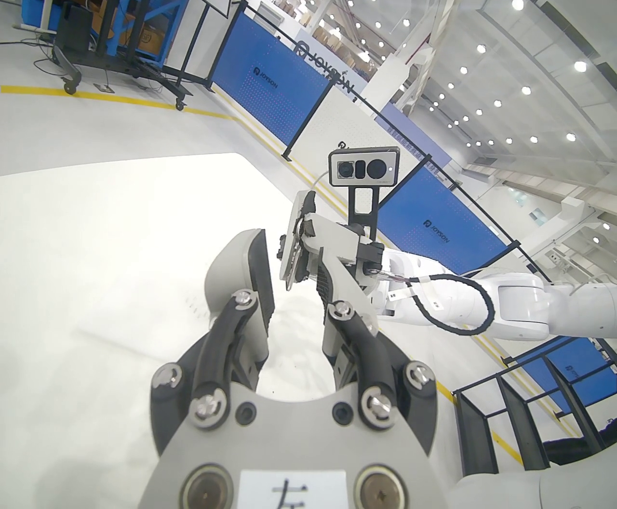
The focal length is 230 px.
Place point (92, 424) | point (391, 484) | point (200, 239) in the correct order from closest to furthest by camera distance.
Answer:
point (391, 484) < point (92, 424) < point (200, 239)

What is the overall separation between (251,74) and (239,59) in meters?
0.25

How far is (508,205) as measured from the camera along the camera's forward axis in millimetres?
4660

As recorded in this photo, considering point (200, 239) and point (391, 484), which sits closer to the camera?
point (391, 484)

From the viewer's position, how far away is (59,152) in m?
1.09

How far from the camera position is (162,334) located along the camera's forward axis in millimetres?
265

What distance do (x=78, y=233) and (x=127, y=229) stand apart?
5.6cm

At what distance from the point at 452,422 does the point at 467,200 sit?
8.234 feet

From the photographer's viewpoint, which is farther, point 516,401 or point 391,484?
point 516,401

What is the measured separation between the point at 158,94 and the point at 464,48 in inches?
202.85

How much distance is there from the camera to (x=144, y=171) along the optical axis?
40.8 centimetres

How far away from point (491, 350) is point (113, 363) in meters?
4.26

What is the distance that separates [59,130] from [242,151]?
1.54m

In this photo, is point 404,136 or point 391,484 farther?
point 404,136

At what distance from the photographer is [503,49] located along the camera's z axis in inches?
126.94

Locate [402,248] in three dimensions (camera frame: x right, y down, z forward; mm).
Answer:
(1363, -75, 3047)

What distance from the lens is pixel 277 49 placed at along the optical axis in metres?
2.65

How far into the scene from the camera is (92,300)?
0.24 metres

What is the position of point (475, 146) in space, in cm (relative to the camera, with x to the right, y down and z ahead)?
(447.9, -275.6, 564.0)

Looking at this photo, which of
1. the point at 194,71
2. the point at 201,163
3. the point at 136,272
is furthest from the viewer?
the point at 194,71

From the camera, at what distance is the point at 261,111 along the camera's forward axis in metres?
3.00

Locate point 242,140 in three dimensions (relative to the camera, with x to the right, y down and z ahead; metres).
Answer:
(-0.660, -1.316, 2.623)

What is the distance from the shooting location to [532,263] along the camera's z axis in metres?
2.54
